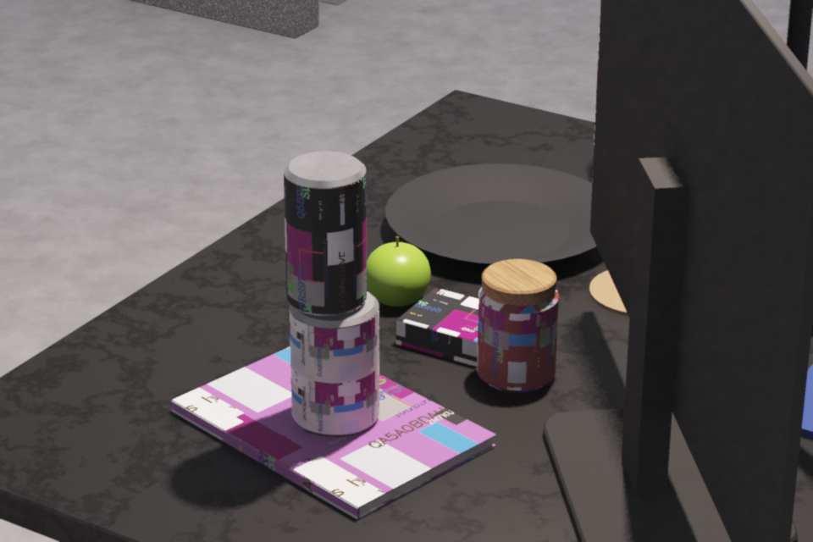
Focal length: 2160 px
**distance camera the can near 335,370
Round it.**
Approximately 1.8 metres

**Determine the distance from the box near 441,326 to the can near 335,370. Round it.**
Approximately 0.2 metres

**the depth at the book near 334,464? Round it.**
Approximately 1.8 metres

